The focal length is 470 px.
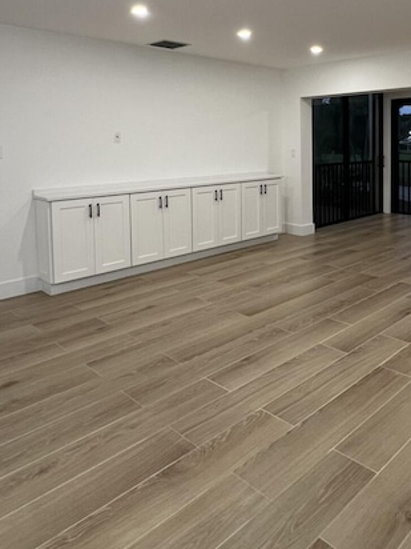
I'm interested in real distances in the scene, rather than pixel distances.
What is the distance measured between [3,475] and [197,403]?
90 cm

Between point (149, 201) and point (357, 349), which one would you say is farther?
point (149, 201)

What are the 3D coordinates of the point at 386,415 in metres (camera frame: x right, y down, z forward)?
(0.95, 0.70, 2.50)

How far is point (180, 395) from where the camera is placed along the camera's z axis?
2903 mm

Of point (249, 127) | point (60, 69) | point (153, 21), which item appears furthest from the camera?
point (249, 127)

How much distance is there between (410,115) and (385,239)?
280cm

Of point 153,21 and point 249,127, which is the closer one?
point 153,21

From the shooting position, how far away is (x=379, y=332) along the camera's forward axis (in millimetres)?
3434

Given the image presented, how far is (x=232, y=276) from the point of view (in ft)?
16.6

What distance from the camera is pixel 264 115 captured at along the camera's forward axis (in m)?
6.51

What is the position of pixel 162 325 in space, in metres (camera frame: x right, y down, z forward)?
(-0.29, 0.35, 3.90)

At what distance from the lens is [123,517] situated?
2.12 m

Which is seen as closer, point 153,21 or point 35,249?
point 153,21

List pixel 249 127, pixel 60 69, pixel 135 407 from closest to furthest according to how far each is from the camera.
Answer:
1. pixel 135 407
2. pixel 60 69
3. pixel 249 127

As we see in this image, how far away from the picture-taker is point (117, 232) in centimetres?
499

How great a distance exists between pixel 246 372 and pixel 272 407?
41cm

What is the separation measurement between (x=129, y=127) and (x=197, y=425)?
373cm

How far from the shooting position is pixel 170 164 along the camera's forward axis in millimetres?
5773

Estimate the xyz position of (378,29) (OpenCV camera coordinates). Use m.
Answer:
(1.66, -2.35, 3.93)

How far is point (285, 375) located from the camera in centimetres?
298

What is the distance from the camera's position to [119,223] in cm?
498

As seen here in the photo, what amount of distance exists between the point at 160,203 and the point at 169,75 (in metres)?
1.63

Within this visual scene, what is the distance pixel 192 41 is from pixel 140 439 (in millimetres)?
3876
